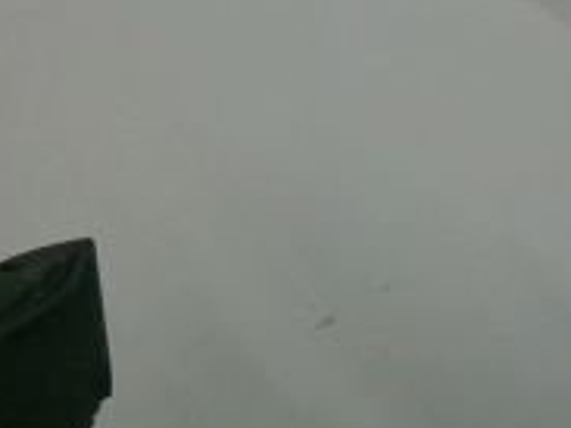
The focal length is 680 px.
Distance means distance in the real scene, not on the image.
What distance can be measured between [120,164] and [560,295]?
12.7 cm

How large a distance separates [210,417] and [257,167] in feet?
0.24

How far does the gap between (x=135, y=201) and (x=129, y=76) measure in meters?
0.05

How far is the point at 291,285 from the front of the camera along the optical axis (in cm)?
17.6

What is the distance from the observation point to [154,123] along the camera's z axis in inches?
8.20

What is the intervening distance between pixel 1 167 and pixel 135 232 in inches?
1.75

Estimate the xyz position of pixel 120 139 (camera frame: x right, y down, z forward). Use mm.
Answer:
(-47, -22, 205)

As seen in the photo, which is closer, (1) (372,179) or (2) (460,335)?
(2) (460,335)

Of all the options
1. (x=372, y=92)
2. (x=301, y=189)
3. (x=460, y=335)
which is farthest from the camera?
(x=372, y=92)

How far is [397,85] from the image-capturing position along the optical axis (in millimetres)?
218

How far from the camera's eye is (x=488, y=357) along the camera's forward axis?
16.4 cm

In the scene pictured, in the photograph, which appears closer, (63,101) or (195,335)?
(195,335)

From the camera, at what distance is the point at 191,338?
0.17m

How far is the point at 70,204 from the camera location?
0.629 feet

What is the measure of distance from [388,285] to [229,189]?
0.05 m

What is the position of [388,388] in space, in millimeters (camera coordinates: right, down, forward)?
(25, 42, 160)

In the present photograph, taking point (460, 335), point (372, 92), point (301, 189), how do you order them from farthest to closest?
point (372, 92)
point (301, 189)
point (460, 335)

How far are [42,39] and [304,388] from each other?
14.4 centimetres

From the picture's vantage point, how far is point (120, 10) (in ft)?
0.78

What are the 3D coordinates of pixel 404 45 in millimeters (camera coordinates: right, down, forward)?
(41, -58, 229)

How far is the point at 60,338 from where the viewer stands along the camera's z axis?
79mm

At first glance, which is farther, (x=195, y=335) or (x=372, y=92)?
(x=372, y=92)

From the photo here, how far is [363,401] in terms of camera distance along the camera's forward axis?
15.8cm
